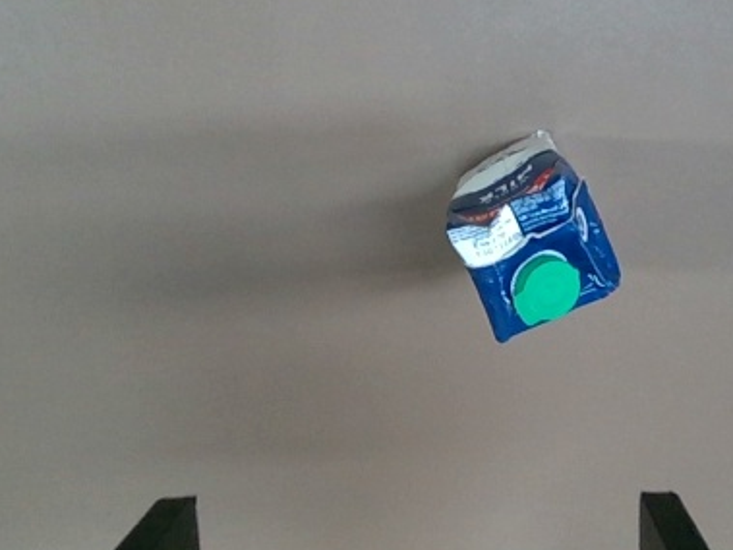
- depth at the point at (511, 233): 34.7 cm.
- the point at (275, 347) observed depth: 59.7 cm.
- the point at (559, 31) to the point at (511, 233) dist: 22.2 cm.
